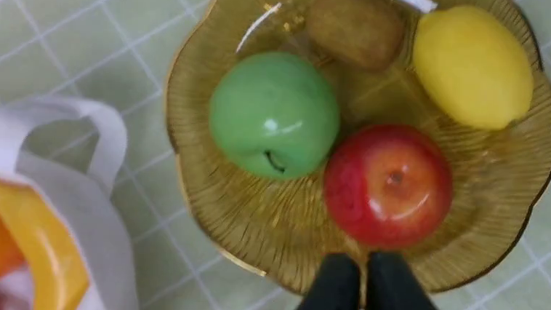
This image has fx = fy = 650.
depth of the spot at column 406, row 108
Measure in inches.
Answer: 17.4
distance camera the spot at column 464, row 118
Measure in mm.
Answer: 394
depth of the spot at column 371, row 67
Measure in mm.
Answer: 417
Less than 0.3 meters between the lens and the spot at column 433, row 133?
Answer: No.
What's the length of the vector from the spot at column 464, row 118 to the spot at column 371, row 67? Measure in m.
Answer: 0.069
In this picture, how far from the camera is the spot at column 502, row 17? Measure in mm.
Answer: 412
